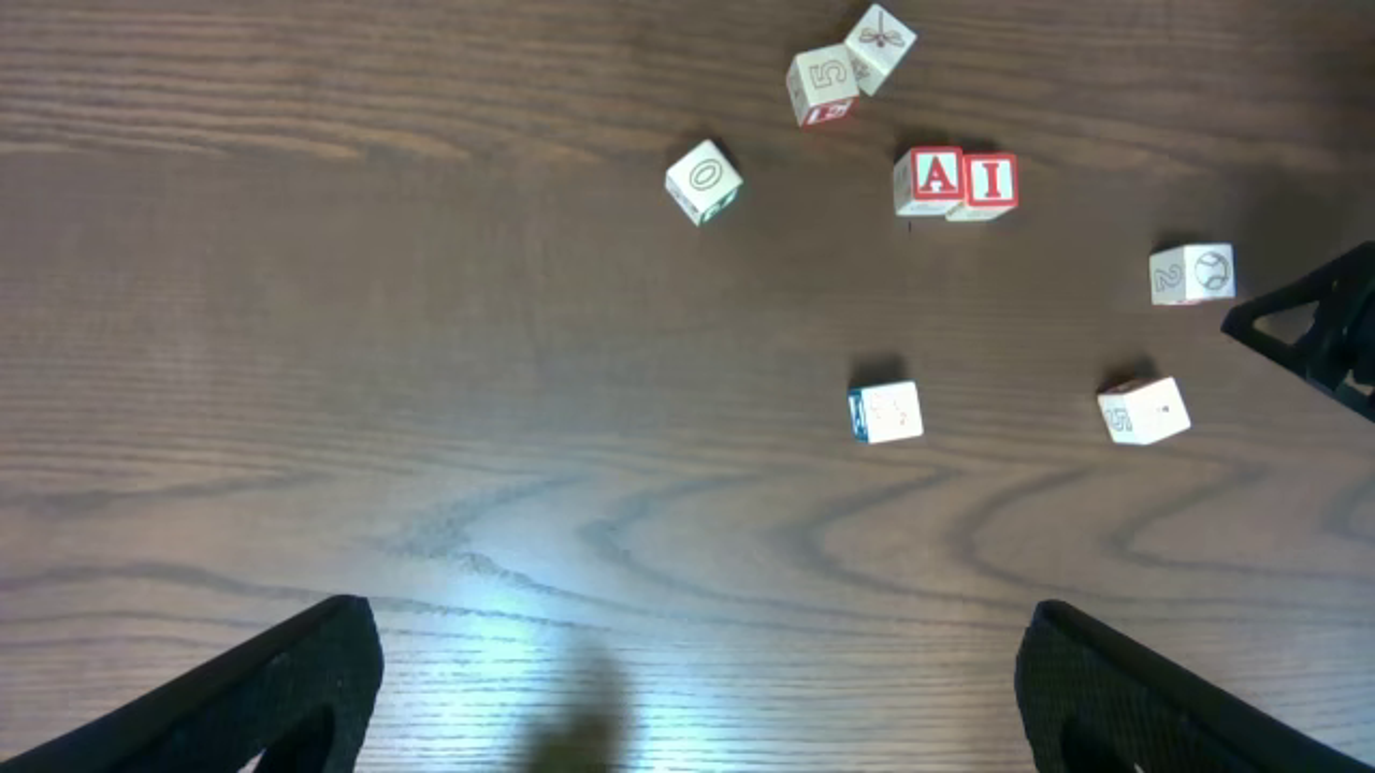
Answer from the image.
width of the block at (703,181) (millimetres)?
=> 34 mm
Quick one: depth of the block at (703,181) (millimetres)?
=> 376 mm
